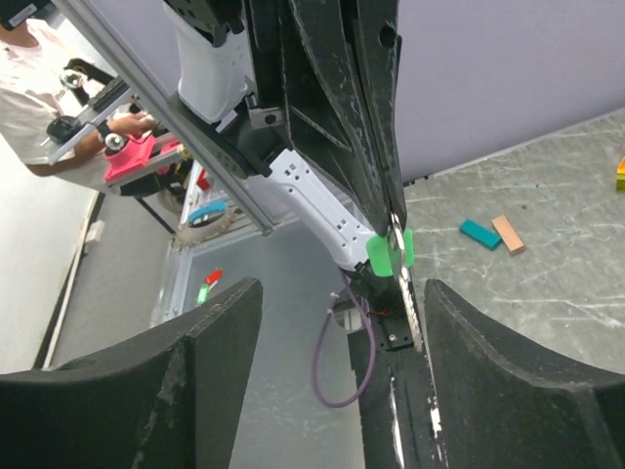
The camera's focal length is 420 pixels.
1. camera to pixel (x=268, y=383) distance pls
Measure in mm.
742
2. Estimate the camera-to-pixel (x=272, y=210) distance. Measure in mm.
973
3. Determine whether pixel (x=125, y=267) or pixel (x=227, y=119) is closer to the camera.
pixel (x=227, y=119)
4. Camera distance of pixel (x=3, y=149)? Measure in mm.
2672
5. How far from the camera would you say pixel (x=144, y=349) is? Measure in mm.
87
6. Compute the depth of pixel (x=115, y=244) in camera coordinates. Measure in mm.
2760
